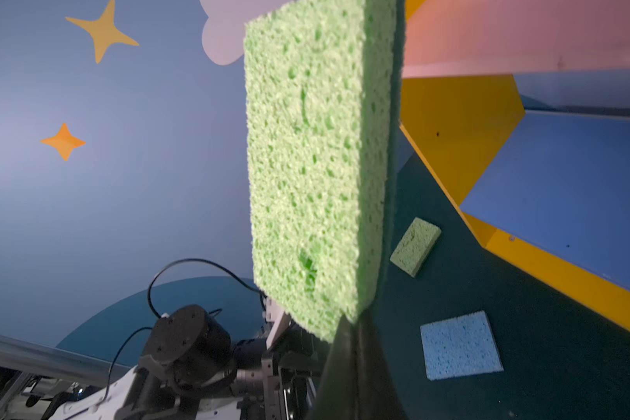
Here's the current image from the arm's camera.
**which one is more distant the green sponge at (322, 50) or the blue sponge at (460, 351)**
The blue sponge.

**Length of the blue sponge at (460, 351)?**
About 117 mm.

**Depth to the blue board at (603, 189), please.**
About 323 mm.

